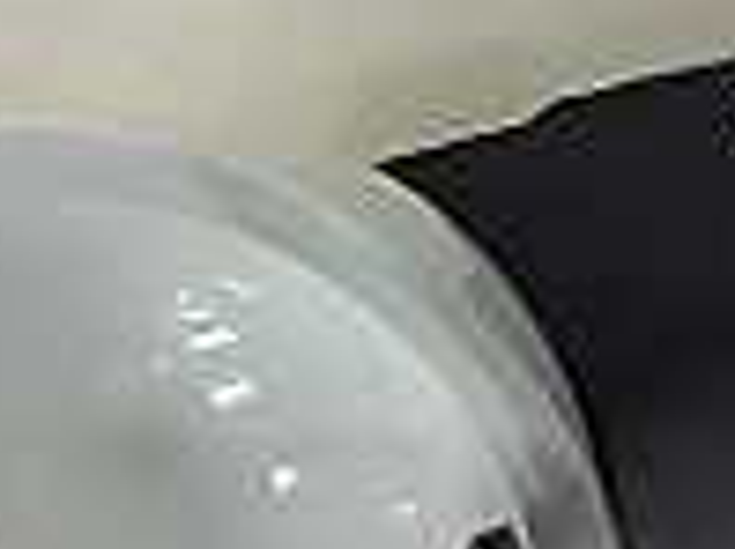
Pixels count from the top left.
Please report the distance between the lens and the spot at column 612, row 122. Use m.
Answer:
The spot at column 612, row 122 sits about 0.438m away.
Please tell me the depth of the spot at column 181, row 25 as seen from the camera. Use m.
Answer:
Its depth is about 0.952m.
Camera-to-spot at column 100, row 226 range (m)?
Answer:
Close to 0.175m.
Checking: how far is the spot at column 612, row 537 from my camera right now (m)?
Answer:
About 0.172m from the camera.
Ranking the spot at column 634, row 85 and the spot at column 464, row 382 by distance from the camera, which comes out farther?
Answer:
The spot at column 634, row 85 is more distant.
